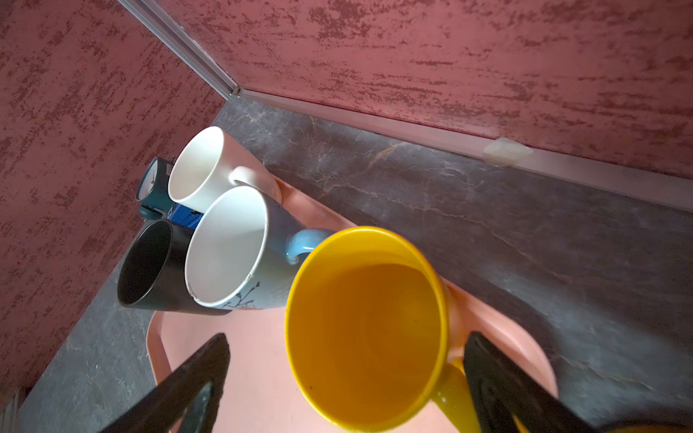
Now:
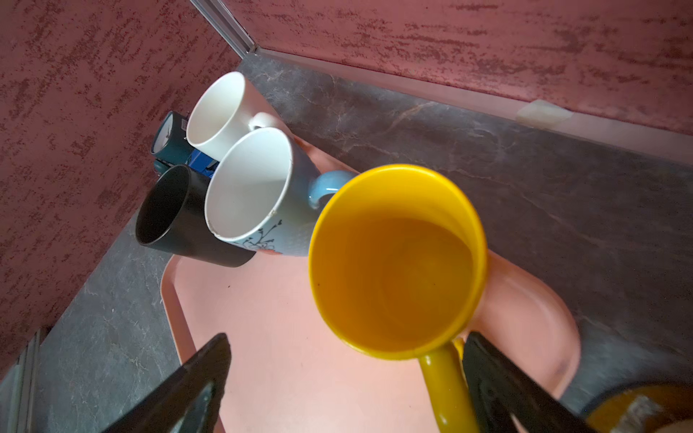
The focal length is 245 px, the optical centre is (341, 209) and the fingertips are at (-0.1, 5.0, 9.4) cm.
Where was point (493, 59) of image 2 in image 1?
[455, 104]
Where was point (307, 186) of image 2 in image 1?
[284, 244]
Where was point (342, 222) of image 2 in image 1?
[317, 283]
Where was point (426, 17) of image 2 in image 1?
[391, 69]
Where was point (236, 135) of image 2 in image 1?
[217, 188]
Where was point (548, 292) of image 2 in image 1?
[523, 332]
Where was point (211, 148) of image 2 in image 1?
[193, 202]
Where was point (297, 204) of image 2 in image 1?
[275, 262]
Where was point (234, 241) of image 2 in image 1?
[213, 306]
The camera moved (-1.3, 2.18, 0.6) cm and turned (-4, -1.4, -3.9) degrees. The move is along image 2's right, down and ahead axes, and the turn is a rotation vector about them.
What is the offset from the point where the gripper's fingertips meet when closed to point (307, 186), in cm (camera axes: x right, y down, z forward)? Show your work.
In image 1: (284, 244)
Lens distortion: small, but non-square pixels can throw off triangulation
Estimated depth ≈ 15.8 cm
Right of the camera = (x − centre x) × depth ÷ focal length = (307 − 341) × 15.8 ÷ 245 = -2.2 cm
Down from the camera = (y − centre y) × depth ÷ focal length = (186 − 209) × 15.8 ÷ 245 = -1.5 cm
From the fingertips = (right, down, depth) − fingertips = (-2.2, -1.5, 15.8) − (-0.1, 5.0, 9.4) = (-2.1, -6.5, 6.4) cm
Would the fingertips close on that exact spot? no
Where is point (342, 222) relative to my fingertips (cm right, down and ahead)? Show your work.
In image 1: (317, 283)
Lens distortion: small, but non-square pixels can throw off triangulation
Estimated depth ≈ 13.9 cm
Right of the camera = (x − centre x) × depth ÷ focal length = (342 − 341) × 13.9 ÷ 245 = 0.1 cm
Down from the camera = (y − centre y) × depth ÷ focal length = (222 − 209) × 13.9 ÷ 245 = 0.7 cm
From the fingertips = (right, down, depth) − fingertips = (0.1, 0.7, 13.9) − (-0.1, 5.0, 9.4) = (0.2, -4.3, 4.5) cm
Would the fingertips close on that exact spot? no
